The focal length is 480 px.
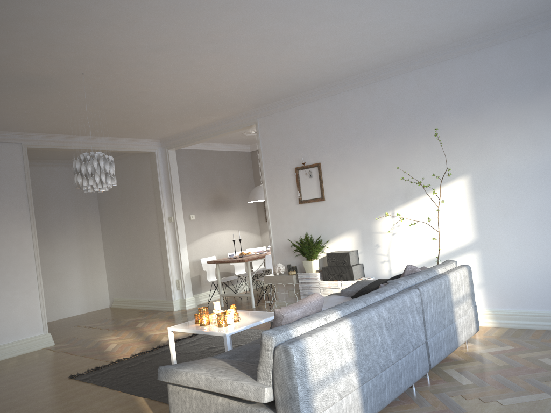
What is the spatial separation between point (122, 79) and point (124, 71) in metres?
0.22

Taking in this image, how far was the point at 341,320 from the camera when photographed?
270 cm

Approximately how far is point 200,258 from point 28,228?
2.65 metres

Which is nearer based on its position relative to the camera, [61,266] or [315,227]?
[315,227]

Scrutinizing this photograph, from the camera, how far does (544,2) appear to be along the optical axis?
3888mm

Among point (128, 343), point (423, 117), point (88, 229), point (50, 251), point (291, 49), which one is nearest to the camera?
point (291, 49)

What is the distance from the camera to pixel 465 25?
164 inches

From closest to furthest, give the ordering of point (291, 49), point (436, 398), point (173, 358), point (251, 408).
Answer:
point (251, 408) → point (436, 398) → point (173, 358) → point (291, 49)

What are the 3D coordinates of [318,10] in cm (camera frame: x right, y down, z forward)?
(32, -150, 351)

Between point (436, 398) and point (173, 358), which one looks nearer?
point (436, 398)

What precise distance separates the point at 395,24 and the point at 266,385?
10.1 ft

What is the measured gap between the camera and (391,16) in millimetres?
3784

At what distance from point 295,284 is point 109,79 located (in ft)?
11.0

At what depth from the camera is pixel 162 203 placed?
25.5 ft

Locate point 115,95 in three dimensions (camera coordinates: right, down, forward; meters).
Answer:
(-1.69, -1.25, 5.03)

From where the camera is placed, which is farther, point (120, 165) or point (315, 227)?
point (120, 165)

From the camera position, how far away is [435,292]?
358 centimetres

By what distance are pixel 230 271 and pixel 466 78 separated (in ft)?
17.9

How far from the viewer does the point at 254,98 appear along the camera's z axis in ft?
19.1

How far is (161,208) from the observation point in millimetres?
7762

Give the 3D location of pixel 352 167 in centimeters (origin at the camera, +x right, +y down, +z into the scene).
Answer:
(90, -54, 556)

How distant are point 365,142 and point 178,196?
3594 millimetres

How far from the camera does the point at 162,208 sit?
306 inches
